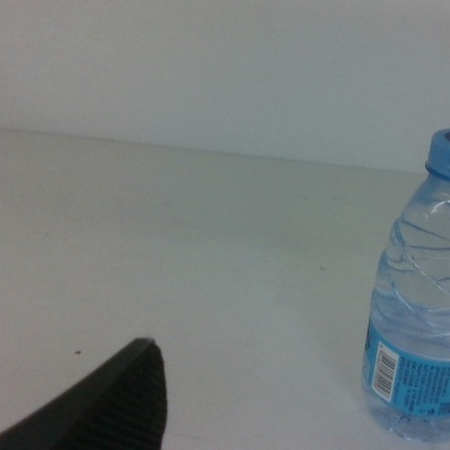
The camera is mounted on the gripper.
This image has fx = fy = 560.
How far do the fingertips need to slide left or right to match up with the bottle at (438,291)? Right by 2.1in
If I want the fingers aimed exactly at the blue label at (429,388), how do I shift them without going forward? Right by 2.1in, then down by 3.8in
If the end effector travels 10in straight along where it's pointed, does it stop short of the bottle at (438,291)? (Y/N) N
